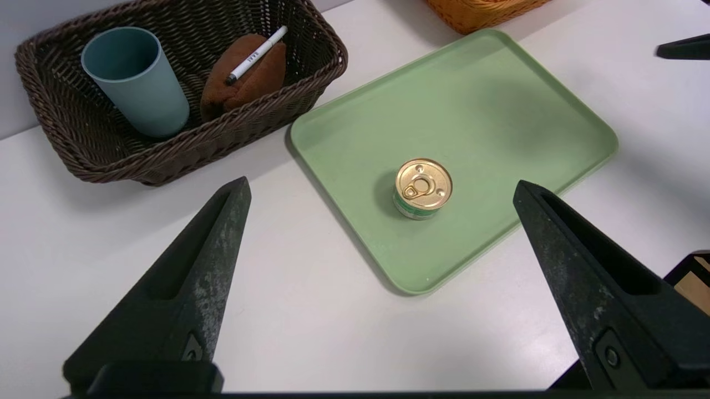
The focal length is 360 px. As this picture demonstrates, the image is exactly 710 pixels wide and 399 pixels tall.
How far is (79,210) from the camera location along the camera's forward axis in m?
0.401

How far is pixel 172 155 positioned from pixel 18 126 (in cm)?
26.0

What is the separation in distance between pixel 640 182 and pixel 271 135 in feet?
1.596

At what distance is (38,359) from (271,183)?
0.281 m

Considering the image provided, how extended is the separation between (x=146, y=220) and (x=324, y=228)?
0.659 ft

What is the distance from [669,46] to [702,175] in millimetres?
280

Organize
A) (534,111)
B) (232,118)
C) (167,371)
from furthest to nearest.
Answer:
(534,111)
(232,118)
(167,371)

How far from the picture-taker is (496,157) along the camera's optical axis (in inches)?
18.28

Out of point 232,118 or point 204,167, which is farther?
point 204,167

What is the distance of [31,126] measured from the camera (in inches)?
17.31

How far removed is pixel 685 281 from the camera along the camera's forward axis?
41.8 centimetres

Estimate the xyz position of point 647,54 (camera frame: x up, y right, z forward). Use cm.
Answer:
(23.8, 47.1, 56.9)

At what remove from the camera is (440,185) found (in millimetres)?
404

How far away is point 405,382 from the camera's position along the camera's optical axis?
350 mm

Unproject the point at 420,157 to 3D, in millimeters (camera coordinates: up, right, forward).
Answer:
(57, 84, 457)

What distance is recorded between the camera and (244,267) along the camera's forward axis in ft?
1.270

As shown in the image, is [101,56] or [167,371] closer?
[167,371]

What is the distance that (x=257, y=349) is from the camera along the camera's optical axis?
354 mm

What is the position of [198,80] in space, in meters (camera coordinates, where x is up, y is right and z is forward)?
(0.162, -0.207, 0.472)

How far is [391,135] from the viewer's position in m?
0.468

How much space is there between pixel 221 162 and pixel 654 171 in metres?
0.567

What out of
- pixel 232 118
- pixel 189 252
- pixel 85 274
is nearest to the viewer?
pixel 189 252
